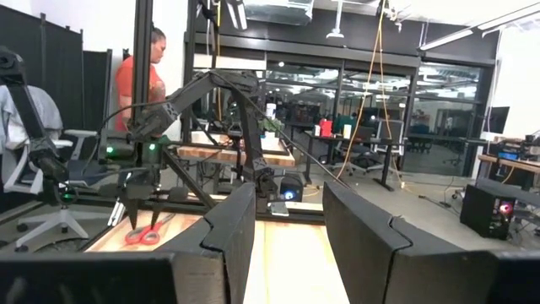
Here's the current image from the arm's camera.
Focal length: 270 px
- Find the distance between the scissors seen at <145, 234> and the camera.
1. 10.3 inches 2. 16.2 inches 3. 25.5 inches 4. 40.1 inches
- 3
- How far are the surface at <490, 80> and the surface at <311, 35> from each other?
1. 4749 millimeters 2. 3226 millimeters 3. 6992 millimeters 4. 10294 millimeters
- 2
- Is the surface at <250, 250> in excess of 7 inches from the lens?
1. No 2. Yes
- 1
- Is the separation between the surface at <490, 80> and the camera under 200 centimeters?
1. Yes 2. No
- 2
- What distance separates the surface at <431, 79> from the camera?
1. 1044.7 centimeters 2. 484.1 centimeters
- 2
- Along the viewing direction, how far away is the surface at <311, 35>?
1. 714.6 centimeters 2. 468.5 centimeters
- 2
